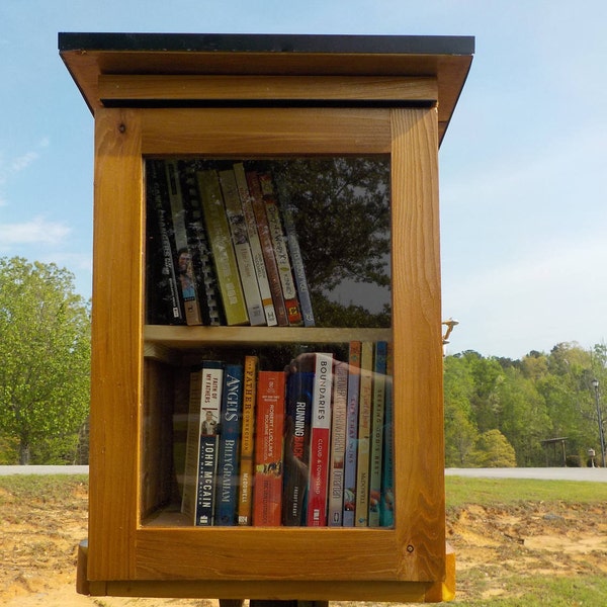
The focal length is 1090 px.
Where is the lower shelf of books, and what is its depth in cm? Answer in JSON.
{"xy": [271, 437], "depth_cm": 143.8}
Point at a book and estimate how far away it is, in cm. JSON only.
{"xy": [387, 450], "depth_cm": 140.6}
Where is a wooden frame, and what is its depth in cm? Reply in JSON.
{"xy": [169, 347], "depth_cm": 145.4}
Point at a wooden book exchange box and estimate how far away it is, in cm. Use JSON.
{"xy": [281, 305], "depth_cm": 148.1}
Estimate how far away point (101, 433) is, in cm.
138.2
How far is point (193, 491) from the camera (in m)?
1.434
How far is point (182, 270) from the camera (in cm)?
148.2
